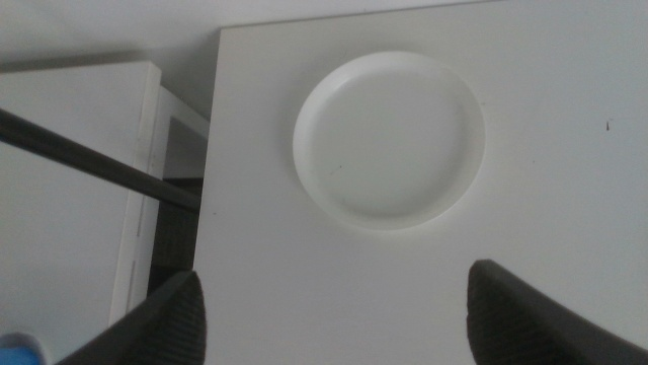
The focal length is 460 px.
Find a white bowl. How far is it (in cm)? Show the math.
Location: (390, 139)
Opposite edges: (308, 94), (469, 185)
Apparent span = √((469 − 308)² + (185 − 94)²) = 185 px
Physical span ≈ 18.8 cm
Depth = focal length × physical span / apparent span = 460 × 18.8 / 185 = 46.7 cm
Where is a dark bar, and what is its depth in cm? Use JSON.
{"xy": [92, 163], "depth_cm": 34.5}
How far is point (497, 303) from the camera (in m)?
0.099
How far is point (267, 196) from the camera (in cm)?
47.7
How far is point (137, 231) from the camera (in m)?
0.516
